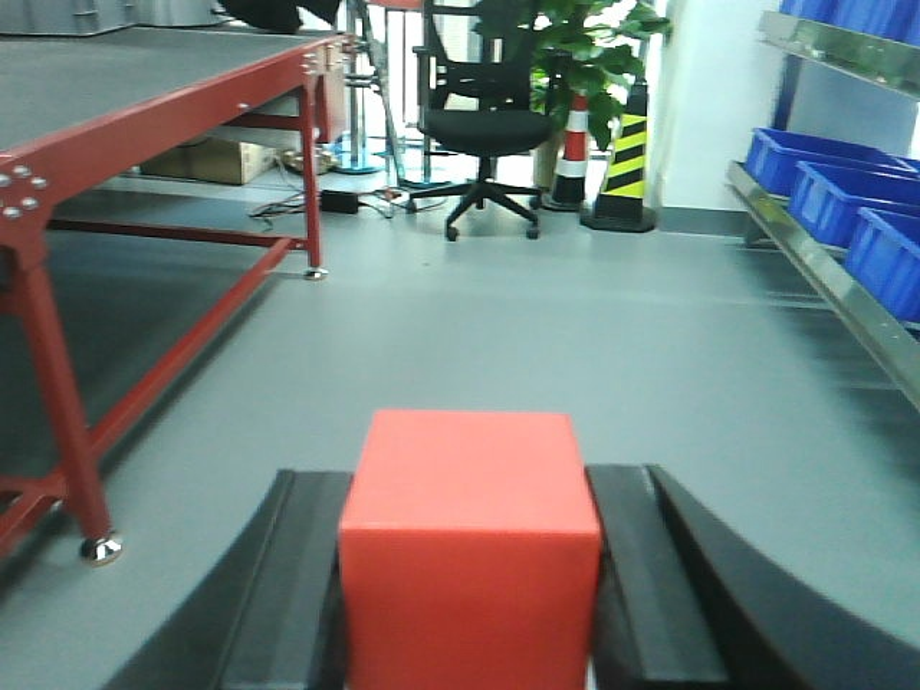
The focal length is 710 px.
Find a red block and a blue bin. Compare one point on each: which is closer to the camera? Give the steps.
Red block: at (470, 528), depth ≈ 8.9 cm
Blue bin: at (883, 258), depth ≈ 169.1 cm
Comparison: 8.9 < 169.1
Closer: red block
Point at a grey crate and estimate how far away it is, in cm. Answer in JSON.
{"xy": [46, 22], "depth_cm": 225.4}
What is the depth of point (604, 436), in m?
1.790
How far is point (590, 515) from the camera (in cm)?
9.3
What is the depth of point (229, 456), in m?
1.693
